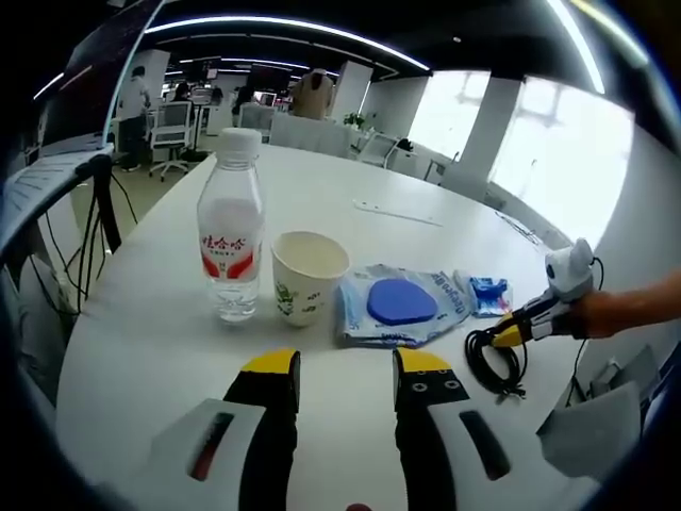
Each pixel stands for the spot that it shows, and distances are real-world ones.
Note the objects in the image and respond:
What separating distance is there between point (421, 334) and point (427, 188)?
0.97 meters

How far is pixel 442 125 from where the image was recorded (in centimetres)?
332.9

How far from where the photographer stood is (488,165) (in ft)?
7.96

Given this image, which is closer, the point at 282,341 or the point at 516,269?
the point at 282,341

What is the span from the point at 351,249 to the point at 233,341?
24.5 centimetres

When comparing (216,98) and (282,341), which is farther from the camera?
(216,98)

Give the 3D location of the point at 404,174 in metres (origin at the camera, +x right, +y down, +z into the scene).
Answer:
(0.939, -1.296, 3.402)

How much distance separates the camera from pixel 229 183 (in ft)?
0.43

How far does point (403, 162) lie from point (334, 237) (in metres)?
3.37

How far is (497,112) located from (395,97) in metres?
3.27

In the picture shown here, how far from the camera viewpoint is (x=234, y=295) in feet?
0.59

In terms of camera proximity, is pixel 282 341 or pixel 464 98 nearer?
pixel 282 341

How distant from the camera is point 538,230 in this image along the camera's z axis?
74.62 inches

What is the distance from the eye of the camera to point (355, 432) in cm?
14.7

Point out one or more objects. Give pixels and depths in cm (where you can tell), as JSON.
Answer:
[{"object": "paper cup", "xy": [309, 277], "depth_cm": 17.8}, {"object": "blue disc", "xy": [399, 303], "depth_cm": 28.5}, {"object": "water bottle", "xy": [230, 240]}]

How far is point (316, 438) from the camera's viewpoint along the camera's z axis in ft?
0.45

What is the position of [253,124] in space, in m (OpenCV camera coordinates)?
(-1.073, -1.498, 2.119)

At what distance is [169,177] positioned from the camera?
6.708 ft
